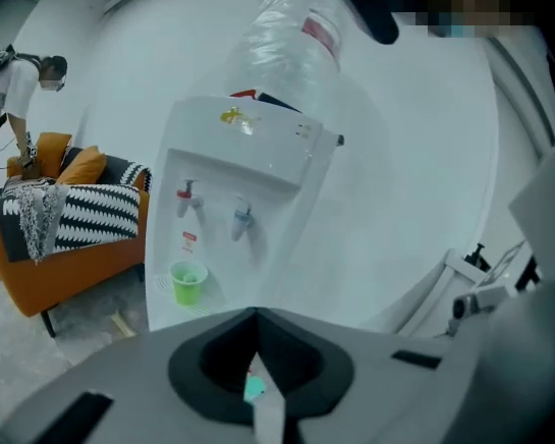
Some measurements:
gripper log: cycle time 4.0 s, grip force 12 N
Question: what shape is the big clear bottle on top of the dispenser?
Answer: It's roughly cylindrical.

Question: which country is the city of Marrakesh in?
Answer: Marrakesh is in Morocco.

Question: Seen from the camera, which is farther off, the green cup seen at [187, 282] or the spot at pixel [349, 173]?
Answer: The spot at pixel [349, 173].

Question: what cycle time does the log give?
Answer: 4.0 s

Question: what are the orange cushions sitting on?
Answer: They're on the orange sofa at the left.

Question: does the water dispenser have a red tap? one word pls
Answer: Yes

